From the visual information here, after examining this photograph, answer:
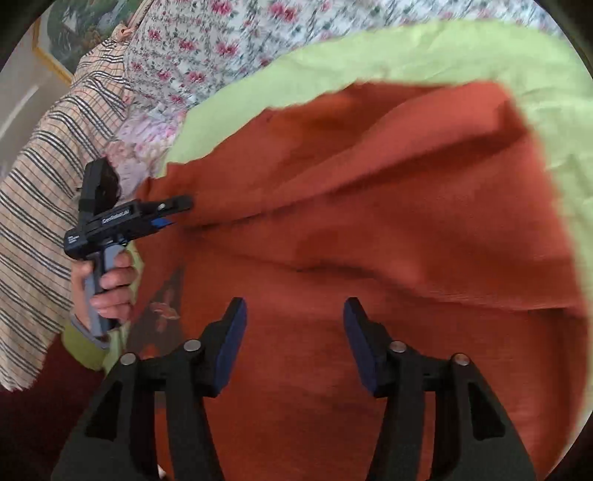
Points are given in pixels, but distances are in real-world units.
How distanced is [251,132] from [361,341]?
27.5cm

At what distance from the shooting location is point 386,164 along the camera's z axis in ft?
0.433

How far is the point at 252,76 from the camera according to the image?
357mm

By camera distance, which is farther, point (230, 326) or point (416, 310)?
point (416, 310)

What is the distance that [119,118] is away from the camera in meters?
0.476

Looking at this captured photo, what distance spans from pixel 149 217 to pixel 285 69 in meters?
0.318

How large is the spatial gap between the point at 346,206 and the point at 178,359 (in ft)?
0.405

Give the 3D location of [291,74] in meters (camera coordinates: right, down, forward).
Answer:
(-0.007, -0.276, 0.289)

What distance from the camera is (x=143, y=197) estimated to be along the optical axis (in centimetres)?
46.8

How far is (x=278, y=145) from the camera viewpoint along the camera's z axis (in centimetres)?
23.0

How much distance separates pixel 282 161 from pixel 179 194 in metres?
0.184

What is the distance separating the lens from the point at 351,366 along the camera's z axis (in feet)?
0.371

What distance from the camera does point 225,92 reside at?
1.324ft

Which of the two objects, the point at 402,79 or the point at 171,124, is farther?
the point at 171,124

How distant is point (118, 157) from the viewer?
47.8 centimetres

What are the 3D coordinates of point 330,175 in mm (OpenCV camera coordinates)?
(23, -47, 147)

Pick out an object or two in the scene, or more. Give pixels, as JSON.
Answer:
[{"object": "sweater", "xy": [389, 229]}, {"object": "checked cloth", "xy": [45, 155]}]
